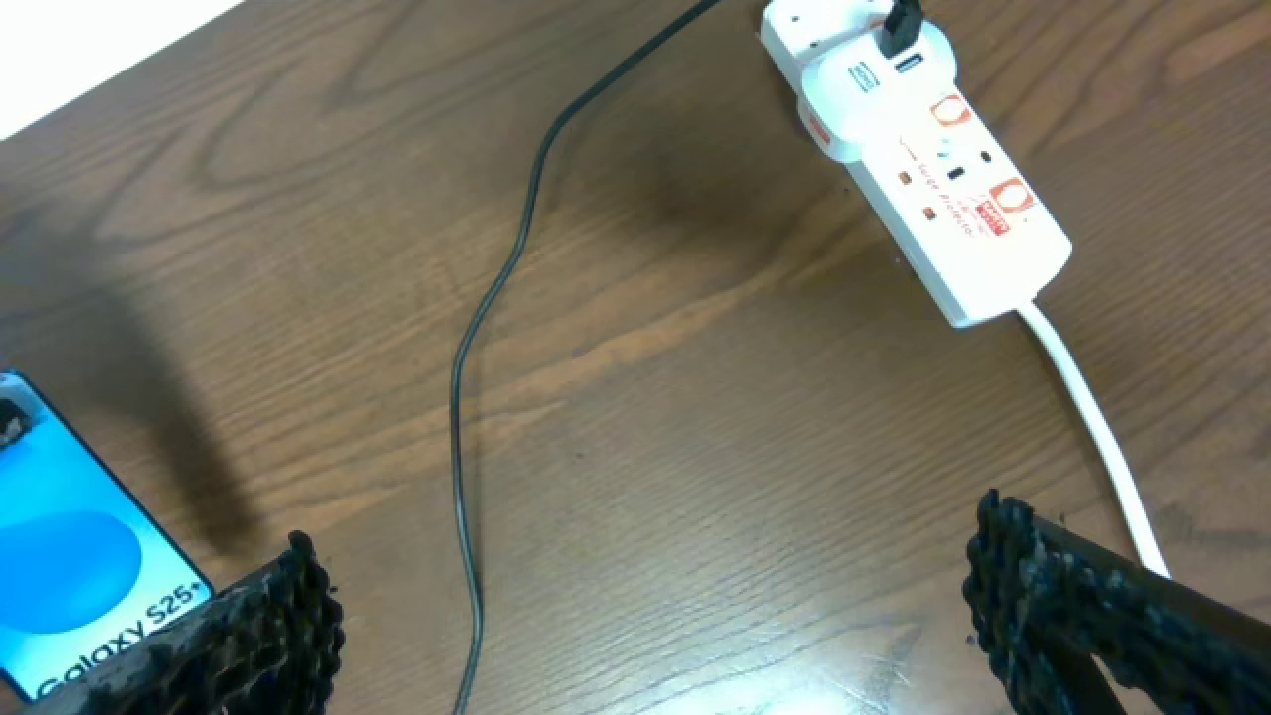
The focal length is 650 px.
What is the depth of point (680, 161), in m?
0.372
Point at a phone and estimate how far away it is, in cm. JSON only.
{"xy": [100, 578], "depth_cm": 29.1}
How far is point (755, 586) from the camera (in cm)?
32.9
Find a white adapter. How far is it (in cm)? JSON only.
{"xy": [894, 122], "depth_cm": 30.5}
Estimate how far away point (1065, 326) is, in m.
0.327
